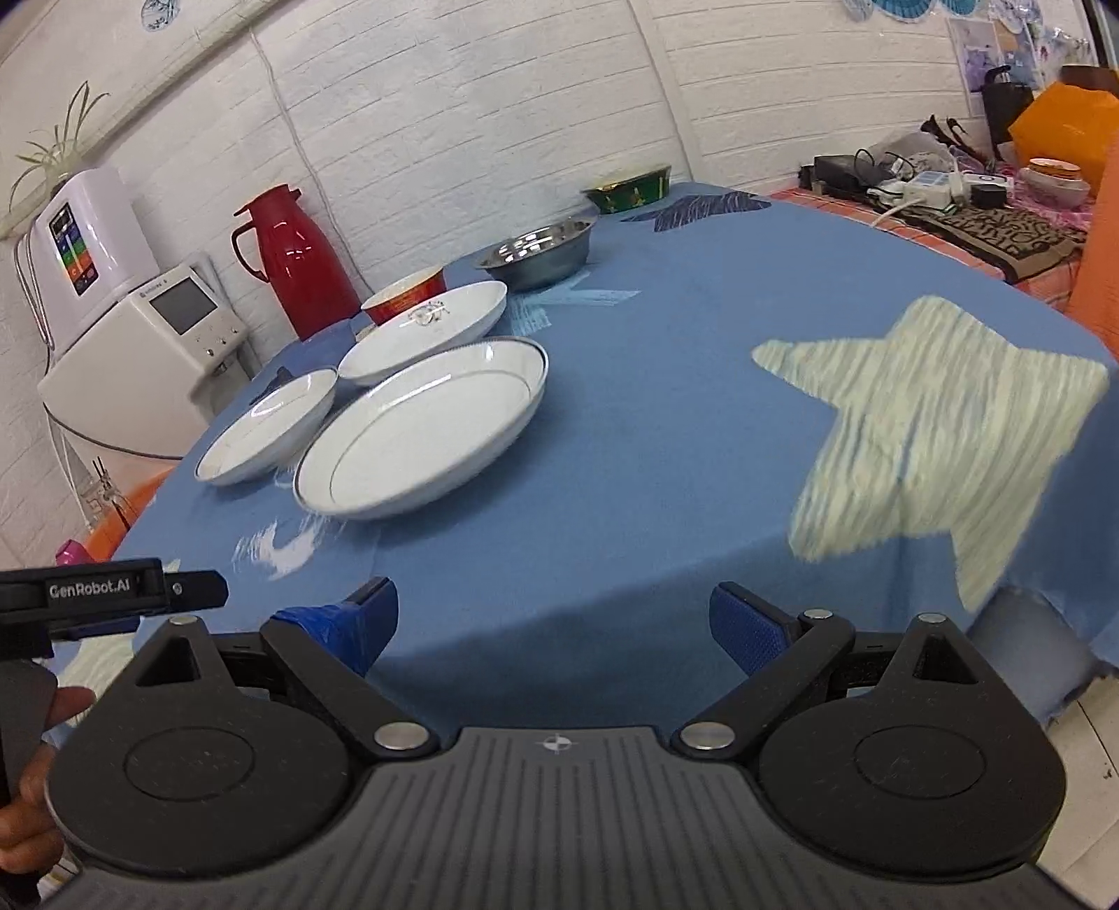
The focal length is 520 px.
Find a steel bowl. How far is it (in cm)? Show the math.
Position in the image: (542, 257)
Opposite edges: (489, 275), (589, 241)
Size in pixels = sqrt((589 - 489)^2 + (275 - 241)^2) = 106 px
Actual size: about 11.1 cm
Depth = focal length * actual size / size in pixels = 520 * 11.1 / 106 = 54.5 cm
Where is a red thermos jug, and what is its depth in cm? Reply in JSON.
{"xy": [305, 273], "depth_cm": 81.2}
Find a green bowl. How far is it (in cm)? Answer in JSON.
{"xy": [623, 194], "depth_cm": 76.3}
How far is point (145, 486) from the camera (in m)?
0.83
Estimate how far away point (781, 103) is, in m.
0.81
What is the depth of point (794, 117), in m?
0.82
